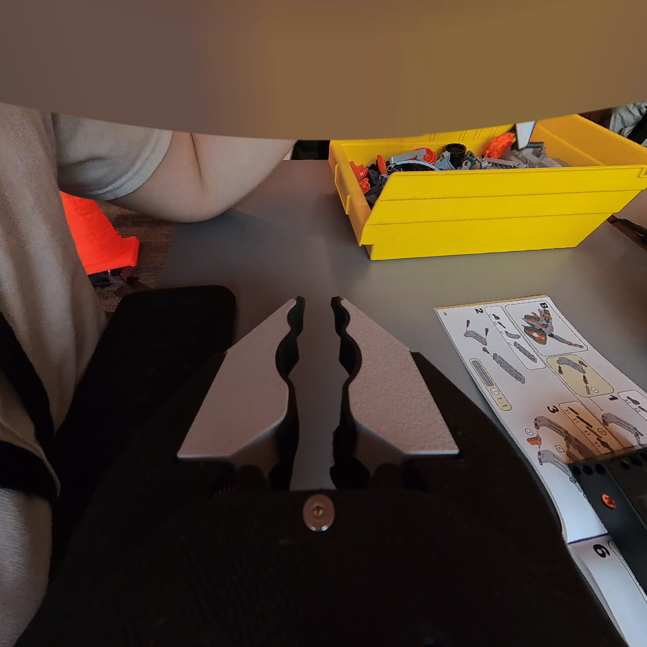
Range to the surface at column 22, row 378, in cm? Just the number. 14.8
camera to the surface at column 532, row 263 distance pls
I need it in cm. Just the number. 31.8
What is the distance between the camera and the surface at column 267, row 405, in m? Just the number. 0.076
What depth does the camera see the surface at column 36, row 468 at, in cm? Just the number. 14.2
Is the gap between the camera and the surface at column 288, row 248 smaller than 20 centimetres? no
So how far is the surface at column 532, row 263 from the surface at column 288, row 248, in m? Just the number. 0.285
